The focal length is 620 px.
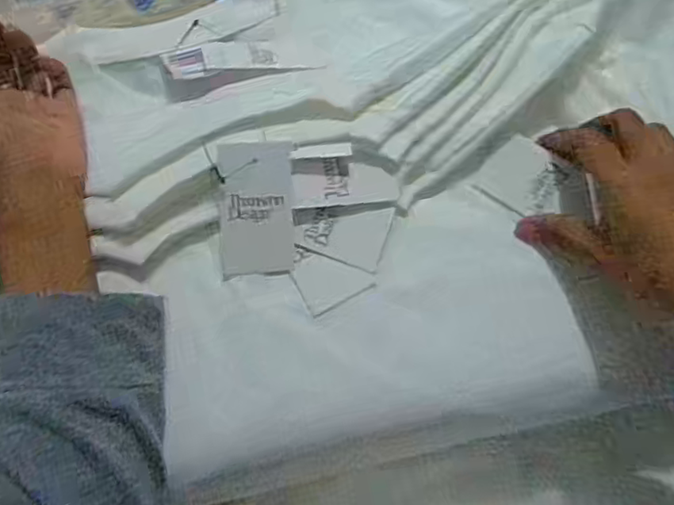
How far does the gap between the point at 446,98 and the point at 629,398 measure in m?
0.210

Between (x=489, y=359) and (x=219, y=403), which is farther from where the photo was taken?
(x=489, y=359)

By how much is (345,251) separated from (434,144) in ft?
0.292

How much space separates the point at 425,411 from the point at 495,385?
4.7 cm

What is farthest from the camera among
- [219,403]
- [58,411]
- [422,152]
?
[422,152]

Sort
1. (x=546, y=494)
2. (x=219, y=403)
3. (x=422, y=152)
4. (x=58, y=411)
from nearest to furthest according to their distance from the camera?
1. (x=58, y=411)
2. (x=219, y=403)
3. (x=422, y=152)
4. (x=546, y=494)

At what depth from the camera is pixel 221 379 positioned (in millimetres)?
367

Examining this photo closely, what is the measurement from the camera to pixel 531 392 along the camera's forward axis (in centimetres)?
41.1

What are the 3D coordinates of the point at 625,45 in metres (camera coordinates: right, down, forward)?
(0.197, -0.144, 0.449)

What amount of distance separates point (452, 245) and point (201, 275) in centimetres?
16.2

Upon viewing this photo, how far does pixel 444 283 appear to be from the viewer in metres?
0.414

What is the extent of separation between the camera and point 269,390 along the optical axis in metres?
0.379

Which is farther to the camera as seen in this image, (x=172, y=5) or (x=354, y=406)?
(x=172, y=5)

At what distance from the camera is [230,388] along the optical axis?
1.211 feet

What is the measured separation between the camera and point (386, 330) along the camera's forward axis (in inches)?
15.94

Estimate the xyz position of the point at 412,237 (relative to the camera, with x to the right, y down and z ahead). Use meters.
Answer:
(0.047, -0.010, 0.409)

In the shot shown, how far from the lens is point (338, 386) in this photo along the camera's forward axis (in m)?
0.393

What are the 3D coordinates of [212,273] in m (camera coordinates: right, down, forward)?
(-0.075, 0.013, 0.370)

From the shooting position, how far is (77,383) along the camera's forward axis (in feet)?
1.031

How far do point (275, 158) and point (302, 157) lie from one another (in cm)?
1.7

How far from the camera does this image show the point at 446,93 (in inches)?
15.87

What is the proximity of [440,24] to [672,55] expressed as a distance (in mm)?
164

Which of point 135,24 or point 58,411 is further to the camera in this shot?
point 135,24
